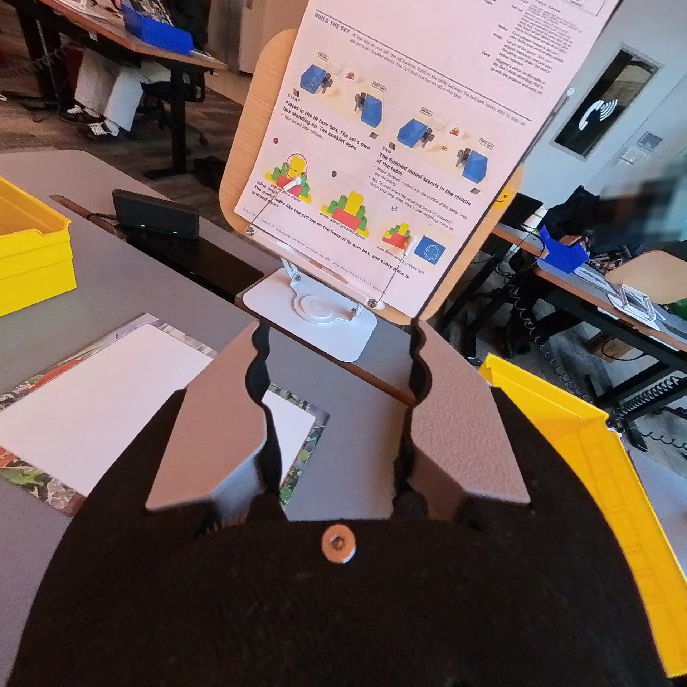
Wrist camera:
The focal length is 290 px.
**Question:** I wonder if the stand at x=312, y=315 is further away from the camera than the printed instruction sheet at x=402, y=148.
**Answer:** yep

**Question:** How far is point x=553, y=354 beyond point x=678, y=514 as seen from the camera? Roughly is fine.
**Answer:** 1.8 meters

**Question:** State how much farther from the camera point x=465, y=283 is than point x=206, y=182. Roughly is fine.
**Answer:** 0.5 meters

**Question:** Tell me which of point x=146, y=98 and point x=328, y=391 is more distant from the lens.
**Answer:** point x=146, y=98

**Question:** Please compute the straight-line distance between the printed instruction sheet at x=402, y=148 and the stand at x=312, y=315. Roughly is fine.
**Answer:** 0.3 meters

**Question:** distance camera the yellow bin at x=33, y=260
Roughly is fine.
**Answer:** 0.3 meters

**Question:** Point x=624, y=346 — depth? Roughly is fine.
**Answer:** 2.4 meters

**Question:** Distance, the yellow bin at x=33, y=260 to point x=465, y=283? Roughly is fine.
**Answer:** 2.9 meters

